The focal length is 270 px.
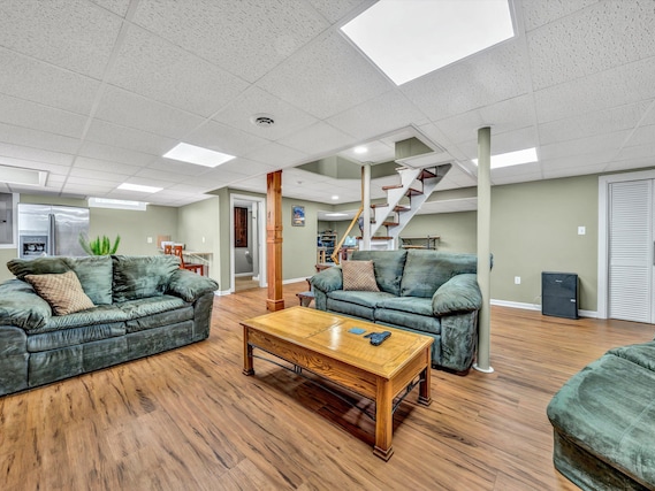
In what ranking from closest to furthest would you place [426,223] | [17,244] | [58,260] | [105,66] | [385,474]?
[385,474]
[105,66]
[58,260]
[17,244]
[426,223]

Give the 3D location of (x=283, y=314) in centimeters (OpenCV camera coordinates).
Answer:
(-40, 62, 242)

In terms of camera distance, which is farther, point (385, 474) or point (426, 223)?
point (426, 223)

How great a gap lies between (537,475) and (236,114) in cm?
291

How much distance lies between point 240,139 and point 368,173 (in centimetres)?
237

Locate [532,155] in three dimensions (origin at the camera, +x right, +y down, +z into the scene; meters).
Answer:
(2.40, -1.05, 3.25)

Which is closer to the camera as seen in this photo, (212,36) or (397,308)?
(212,36)

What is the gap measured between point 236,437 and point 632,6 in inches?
111

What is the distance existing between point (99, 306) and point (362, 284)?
2.75 metres

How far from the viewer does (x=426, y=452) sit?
57.4 inches

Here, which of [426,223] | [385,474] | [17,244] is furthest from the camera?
[426,223]

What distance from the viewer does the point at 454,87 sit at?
6.09 feet

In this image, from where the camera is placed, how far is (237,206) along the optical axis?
776cm

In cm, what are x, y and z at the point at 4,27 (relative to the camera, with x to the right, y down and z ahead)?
(-152, -103, 123)

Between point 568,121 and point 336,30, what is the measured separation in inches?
86.4

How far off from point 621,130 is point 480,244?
1.61 metres

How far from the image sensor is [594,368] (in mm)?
1370

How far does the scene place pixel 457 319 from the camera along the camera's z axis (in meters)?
2.26

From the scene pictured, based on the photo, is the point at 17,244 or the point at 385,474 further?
the point at 17,244

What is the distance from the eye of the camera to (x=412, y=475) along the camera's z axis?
1.31 m

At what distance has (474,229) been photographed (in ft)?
21.8

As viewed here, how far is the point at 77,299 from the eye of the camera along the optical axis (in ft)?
7.81

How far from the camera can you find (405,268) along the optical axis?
330 centimetres
